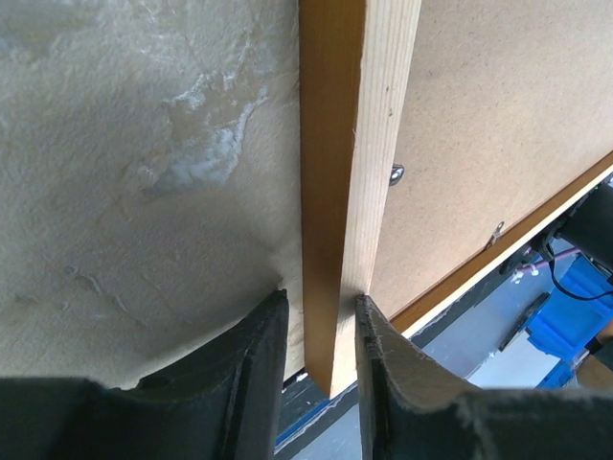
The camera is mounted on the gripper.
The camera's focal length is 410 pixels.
How far back from the lens is the spot at pixel column 441, row 307? -> 23.2 centimeters
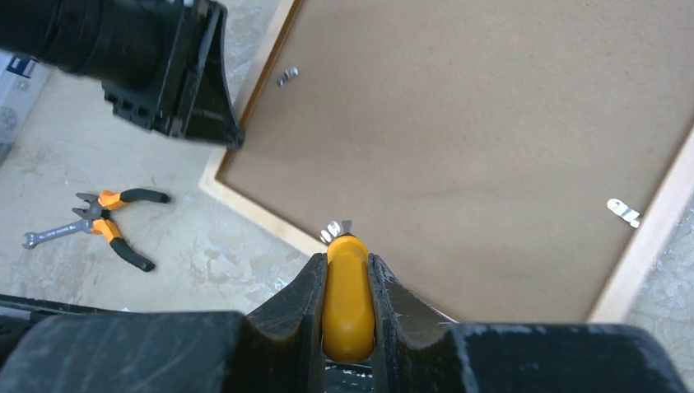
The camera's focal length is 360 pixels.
How far back from the lens is the spot at pixel column 670, row 285? -> 21.1 centimeters
